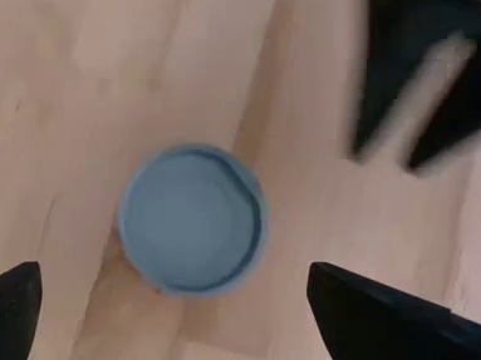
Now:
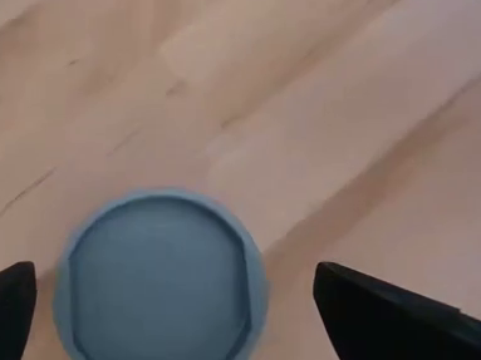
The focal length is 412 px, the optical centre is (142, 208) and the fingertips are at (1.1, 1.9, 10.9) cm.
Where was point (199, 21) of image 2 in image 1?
[85, 25]
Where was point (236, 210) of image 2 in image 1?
[197, 136]
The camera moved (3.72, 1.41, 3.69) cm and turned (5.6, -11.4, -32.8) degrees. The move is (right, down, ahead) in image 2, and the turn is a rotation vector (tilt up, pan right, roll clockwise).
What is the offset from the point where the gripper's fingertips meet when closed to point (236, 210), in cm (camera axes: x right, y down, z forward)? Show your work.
Match in image 1: (197, 136)
Lens distortion: small
With the camera's turn undone = (197, 136) rotated by (-5.6, 11.4, 32.8) degrees = (300, 239)
Parallax in x = 300 - 236 = 64 px
Pixels from centre = 300 - 142 = 158 px
Depth = (focal length * move right - pixels from centre * move ahead) / parallax = (412 * 3.72 - 158 * 3.69) / 64 = (1532.64 - 583.02) / 64 = 949.62 / 64 = 14.8 cm
Right of the camera = (x - centre x) * depth / focal length = (236 - 142) * 14.8 / 412 = 3.4 cm
Down from the camera = (y - centre y) * depth / focal length = (210 - 208) * 14.8 / 412 = 0.1 cm
Offset = (right, down, depth) - fingertips = (3.4, 0.1, 14.8) - (1.1, 1.9, 10.9) = (2.3, -1.8, 3.9) cm
Between the fingers? no
